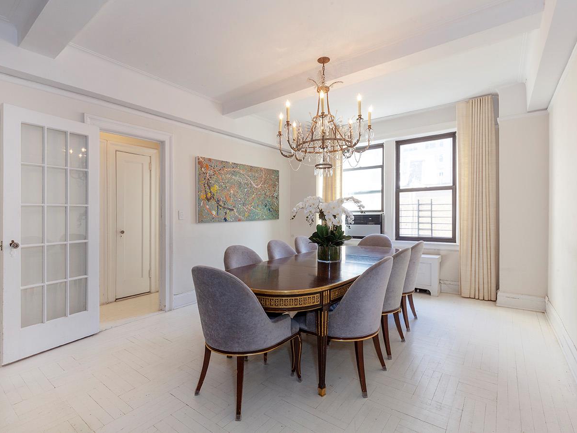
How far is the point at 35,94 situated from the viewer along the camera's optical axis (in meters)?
2.61

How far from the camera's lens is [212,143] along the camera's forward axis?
4.20 m

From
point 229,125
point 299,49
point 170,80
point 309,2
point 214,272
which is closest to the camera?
point 214,272

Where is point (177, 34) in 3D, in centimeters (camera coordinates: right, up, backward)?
(-94, 155, -250)

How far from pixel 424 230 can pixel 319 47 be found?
331cm

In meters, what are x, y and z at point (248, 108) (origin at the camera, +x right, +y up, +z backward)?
(-0.52, 1.39, -3.82)

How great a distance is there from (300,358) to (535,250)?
3.23 meters

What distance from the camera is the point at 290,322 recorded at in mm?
1970

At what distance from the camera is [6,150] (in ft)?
7.55

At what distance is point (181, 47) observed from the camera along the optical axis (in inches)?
107

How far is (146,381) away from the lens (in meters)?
2.09

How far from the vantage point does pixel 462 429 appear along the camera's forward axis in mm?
1614

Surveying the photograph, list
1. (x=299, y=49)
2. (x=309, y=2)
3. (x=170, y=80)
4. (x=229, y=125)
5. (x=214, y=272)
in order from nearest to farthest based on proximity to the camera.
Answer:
(x=214, y=272)
(x=309, y=2)
(x=299, y=49)
(x=170, y=80)
(x=229, y=125)

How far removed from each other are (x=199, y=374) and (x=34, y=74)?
281cm

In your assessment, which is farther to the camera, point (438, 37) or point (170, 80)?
point (170, 80)

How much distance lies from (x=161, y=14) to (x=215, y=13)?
416 millimetres

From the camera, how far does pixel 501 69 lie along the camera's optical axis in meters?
3.22

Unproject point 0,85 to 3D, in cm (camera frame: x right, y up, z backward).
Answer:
(-239, 109, -242)

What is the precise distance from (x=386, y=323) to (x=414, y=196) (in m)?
2.96

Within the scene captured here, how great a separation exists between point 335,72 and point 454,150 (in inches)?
103

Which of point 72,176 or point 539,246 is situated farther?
point 539,246

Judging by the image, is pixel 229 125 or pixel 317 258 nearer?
pixel 317 258

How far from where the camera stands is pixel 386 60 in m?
2.63
